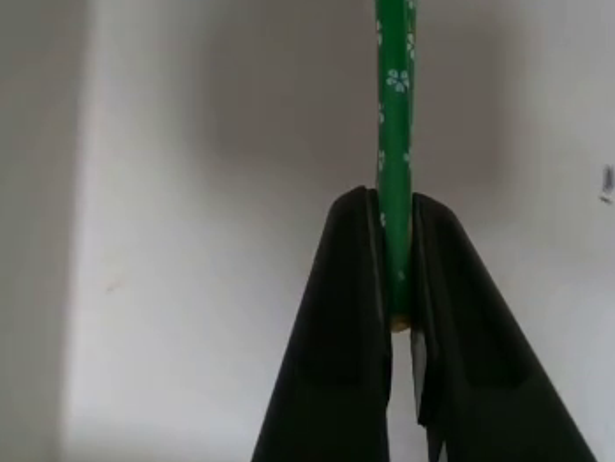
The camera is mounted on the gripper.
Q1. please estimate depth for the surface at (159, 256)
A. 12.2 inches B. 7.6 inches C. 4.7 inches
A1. B

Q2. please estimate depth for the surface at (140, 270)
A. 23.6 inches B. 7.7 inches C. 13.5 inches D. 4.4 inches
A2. B

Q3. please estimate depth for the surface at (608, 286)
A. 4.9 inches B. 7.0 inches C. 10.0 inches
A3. B

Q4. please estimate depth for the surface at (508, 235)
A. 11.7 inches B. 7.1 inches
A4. B

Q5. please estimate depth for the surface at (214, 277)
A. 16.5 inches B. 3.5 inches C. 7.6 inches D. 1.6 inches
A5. C

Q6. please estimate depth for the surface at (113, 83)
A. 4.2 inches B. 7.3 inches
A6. B

